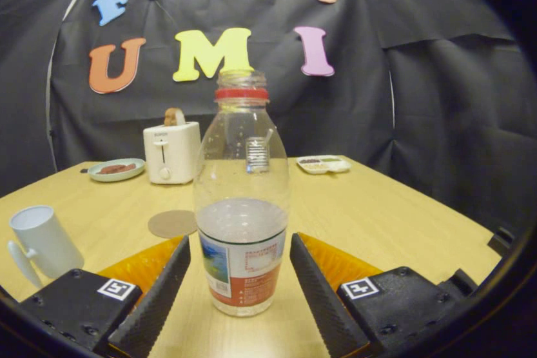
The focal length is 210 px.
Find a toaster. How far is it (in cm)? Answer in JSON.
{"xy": [171, 140], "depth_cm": 49.8}
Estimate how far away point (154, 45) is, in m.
0.796
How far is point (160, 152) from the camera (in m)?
0.506
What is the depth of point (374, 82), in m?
0.791
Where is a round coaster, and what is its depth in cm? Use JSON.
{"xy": [171, 224], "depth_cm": 30.3}
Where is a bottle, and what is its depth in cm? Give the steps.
Position in the image: (240, 182)
Edges: (194, 192), (289, 192)
Size in the image = 289 − 194 = 95 px
Real size ≈ 5.8 cm
Depth = focal length × real size / size in the image = 210 × 5.8 / 95 = 12.8 cm
